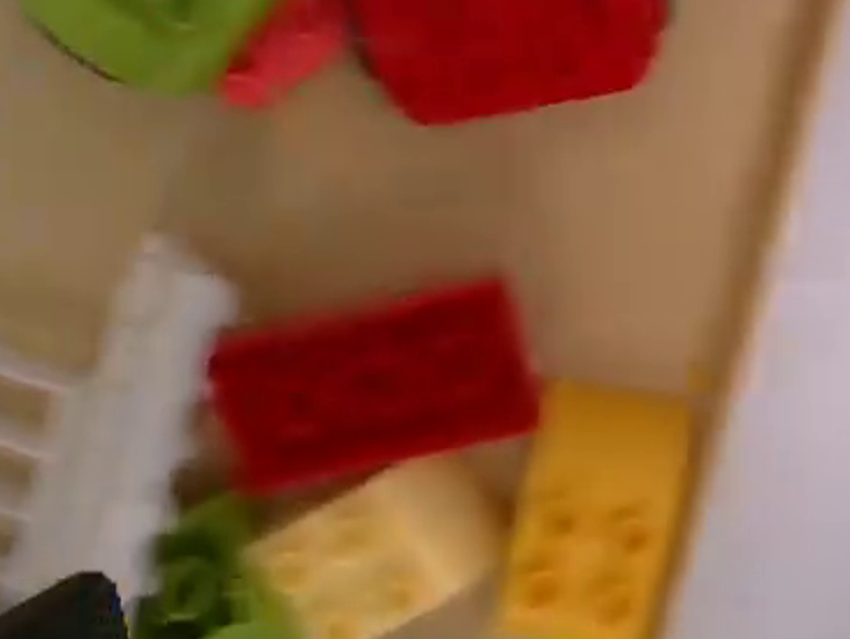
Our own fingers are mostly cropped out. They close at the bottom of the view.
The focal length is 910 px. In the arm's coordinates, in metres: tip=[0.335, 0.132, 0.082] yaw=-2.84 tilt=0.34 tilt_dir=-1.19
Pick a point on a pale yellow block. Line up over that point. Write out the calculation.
Pale yellow block: pixel (379, 556)
Spot straight below the gripper: (575, 394)
Gap right in the image: about -0.043 m
Gap up in the image: about -0.033 m
Image right, in the arm's axes = (cos(yaw), sin(yaw)) = (cos(-2.84), sin(-2.84)) = (-0.955, -0.297)
Image up, in the arm's axes = (-sin(yaw), cos(yaw)) = (0.297, -0.955)
Move = gap right * image right + gap up * image up = -0.043 * (-0.955, -0.297) + (-0.033) * (0.297, -0.955) = (0.031, 0.044) m
Target = tip + move = (0.335, 0.132) + (0.031, 0.044) = (0.366, 0.176) m
Distance to move = sqrt(0.031^2 + 0.044^2) = 0.054 m
Lined up already (within 0.02 m)? 0.054 >= 0.02, so no
